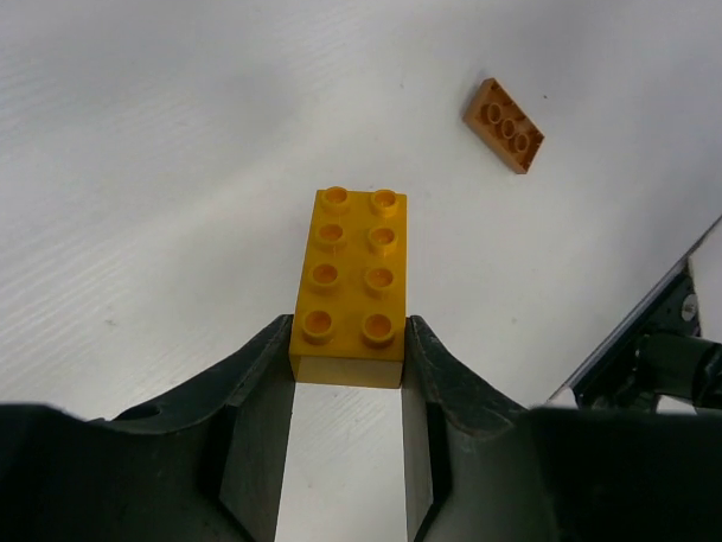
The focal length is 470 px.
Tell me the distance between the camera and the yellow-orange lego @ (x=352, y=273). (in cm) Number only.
14
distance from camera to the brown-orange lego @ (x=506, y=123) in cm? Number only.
31
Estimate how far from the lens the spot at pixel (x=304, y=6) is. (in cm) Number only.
24
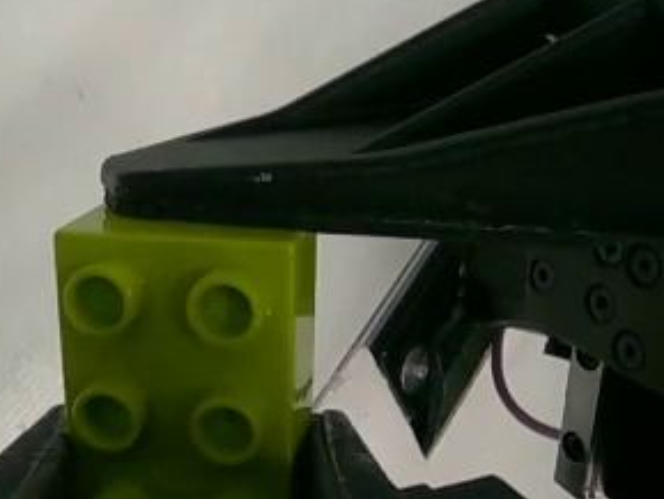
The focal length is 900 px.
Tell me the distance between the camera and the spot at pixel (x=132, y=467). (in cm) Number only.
12
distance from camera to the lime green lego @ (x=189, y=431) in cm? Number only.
12
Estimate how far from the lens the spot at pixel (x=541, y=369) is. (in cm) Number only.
70
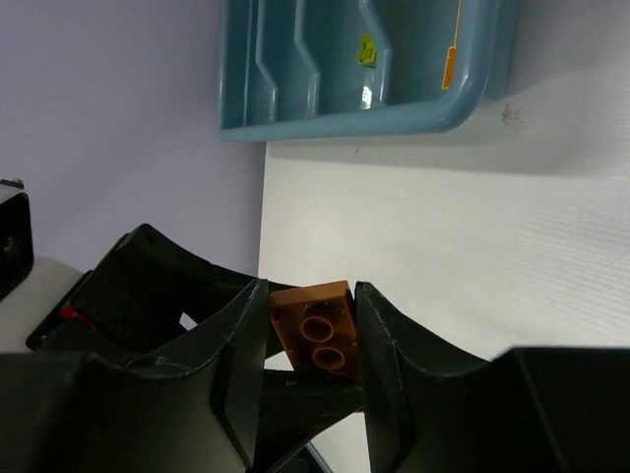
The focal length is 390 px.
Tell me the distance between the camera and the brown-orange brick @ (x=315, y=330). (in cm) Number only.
15
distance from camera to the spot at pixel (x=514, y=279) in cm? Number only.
28
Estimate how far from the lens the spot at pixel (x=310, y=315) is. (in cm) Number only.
14
